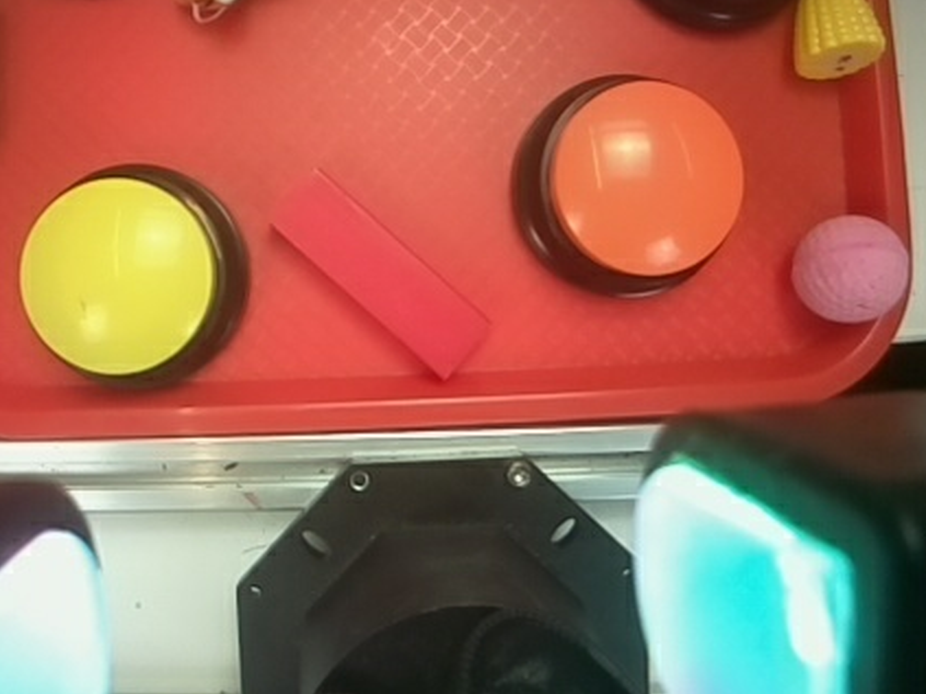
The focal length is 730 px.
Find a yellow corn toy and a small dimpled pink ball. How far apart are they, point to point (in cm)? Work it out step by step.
Yellow corn toy: pixel (839, 25), depth ≈ 27.5 cm
Small dimpled pink ball: pixel (852, 268), depth ≈ 26.0 cm
Gap across the image ≈ 9.6 cm
Depth gap = 27.5 - 26.0 = 1.5 cm
Straight-line distance = √(gap across the image² + depth gap²) = √(9.6² + 1.5²) = 9.7 cm
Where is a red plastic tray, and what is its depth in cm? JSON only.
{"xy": [392, 60], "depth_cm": 29.7}
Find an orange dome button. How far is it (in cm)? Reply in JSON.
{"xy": [640, 184], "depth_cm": 26.1}
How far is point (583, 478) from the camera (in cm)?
28.2
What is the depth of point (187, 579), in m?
0.288
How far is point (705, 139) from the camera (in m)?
0.261
